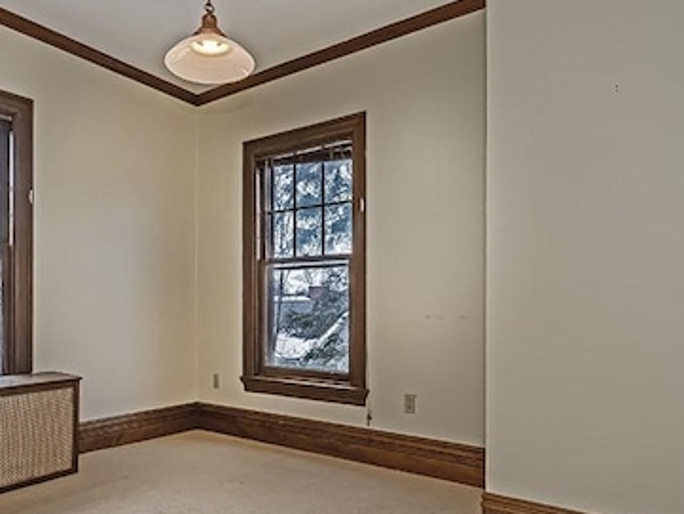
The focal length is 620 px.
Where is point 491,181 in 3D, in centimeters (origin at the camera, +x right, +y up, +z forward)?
(64, 33, 288)

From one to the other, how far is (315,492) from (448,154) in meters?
2.13

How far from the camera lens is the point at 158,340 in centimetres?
464

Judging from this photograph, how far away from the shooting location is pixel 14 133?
372cm

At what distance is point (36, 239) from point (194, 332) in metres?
1.58

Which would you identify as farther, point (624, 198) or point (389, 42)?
point (389, 42)

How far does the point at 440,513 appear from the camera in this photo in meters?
3.09

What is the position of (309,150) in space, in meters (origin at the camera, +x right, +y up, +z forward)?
(-0.25, 0.76, 4.57)

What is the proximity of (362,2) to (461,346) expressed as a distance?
212 centimetres

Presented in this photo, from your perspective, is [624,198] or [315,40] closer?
[624,198]

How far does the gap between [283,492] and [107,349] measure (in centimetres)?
175

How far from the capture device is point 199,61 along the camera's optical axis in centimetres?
279

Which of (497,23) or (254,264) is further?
(254,264)

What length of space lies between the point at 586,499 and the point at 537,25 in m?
1.95

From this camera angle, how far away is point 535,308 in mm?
2712

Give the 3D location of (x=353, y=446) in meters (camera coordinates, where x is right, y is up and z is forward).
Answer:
(0.06, -1.26, 4.09)

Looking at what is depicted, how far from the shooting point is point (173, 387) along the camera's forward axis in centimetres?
475

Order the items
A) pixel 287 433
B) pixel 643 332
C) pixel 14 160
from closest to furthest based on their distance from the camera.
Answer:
1. pixel 643 332
2. pixel 14 160
3. pixel 287 433

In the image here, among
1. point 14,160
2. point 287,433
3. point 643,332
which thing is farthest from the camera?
point 287,433

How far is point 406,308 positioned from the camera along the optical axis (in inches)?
158

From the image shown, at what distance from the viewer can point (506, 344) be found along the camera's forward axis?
277 cm

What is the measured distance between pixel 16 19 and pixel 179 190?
1683 mm

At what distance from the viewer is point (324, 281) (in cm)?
444
